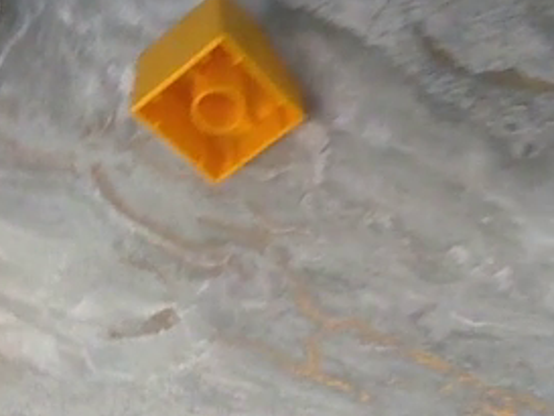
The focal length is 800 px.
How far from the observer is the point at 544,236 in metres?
0.185

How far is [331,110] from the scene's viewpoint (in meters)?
0.208

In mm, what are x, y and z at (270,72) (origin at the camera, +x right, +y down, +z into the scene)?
(-1, -34, 200)

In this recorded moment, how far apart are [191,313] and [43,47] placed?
3.76 inches

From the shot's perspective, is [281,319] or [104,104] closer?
[281,319]

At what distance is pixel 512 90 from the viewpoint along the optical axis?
188mm

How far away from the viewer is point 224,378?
0.727 ft

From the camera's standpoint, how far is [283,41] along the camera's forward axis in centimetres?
21.4

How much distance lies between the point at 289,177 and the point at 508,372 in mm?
75

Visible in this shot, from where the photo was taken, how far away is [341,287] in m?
0.207

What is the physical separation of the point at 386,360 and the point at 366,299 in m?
0.016

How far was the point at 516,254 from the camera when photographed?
7.39 inches

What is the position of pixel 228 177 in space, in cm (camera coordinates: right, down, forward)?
(-1.3, -0.8, 22.1)

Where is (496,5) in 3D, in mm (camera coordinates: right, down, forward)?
(54, -50, 190)

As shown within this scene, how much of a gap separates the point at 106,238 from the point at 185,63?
70mm

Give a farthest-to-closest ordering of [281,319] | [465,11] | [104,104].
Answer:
[104,104] → [281,319] → [465,11]

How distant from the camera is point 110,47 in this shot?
0.782 ft

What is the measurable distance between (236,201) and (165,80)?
0.043m

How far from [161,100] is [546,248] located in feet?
0.332

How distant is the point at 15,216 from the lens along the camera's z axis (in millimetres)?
253

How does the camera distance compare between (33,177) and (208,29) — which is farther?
(33,177)

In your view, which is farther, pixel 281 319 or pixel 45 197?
pixel 45 197

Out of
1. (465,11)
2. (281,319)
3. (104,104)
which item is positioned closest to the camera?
(465,11)
